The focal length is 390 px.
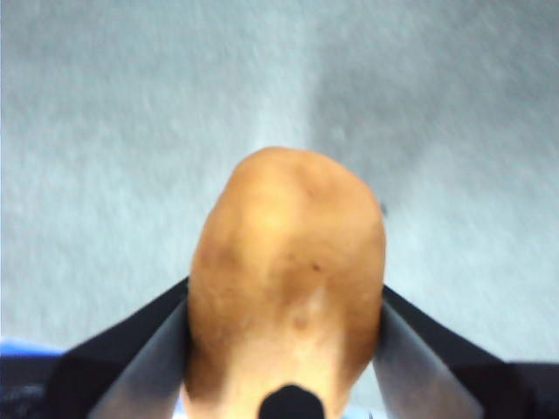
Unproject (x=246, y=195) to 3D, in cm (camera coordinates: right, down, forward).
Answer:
(-1.0, -0.3, 9.4)

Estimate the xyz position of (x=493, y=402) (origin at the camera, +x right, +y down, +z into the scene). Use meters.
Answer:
(0.034, 0.032, 0.066)

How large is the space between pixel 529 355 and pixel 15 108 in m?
0.321

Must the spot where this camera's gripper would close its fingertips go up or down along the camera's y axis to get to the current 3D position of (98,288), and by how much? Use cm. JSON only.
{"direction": "down", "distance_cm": 2.2}

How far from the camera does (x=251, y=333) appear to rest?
87 millimetres

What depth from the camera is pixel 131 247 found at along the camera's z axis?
231 millimetres

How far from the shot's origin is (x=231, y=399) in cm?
9.2

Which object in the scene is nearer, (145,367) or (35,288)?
(145,367)

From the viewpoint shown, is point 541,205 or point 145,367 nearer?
point 145,367

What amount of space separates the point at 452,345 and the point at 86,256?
0.213m

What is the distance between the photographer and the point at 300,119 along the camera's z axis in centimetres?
20.8

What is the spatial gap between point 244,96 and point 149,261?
110 mm

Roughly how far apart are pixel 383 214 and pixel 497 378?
15.3cm

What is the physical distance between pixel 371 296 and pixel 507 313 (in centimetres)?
16.2

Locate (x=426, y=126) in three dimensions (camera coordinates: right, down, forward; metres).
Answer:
(0.072, -0.042, 0.204)

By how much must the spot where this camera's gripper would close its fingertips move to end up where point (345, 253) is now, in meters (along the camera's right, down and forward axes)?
(0.014, -0.015, -0.041)

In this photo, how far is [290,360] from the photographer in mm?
87

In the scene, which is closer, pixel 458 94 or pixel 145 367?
pixel 145 367

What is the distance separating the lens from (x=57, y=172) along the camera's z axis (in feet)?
0.736

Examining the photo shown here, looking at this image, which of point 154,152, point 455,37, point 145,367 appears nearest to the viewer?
point 145,367

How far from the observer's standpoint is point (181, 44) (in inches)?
8.06

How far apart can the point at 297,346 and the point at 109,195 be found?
17.7 centimetres

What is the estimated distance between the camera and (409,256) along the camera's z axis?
219mm

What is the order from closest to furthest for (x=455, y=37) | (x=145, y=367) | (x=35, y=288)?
(x=145, y=367) < (x=455, y=37) < (x=35, y=288)

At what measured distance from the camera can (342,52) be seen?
7.86 inches

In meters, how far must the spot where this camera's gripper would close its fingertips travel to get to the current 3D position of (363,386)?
0.140

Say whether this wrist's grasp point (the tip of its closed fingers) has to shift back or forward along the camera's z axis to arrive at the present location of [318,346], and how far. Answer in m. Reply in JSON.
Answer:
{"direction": "back", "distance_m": 0.045}
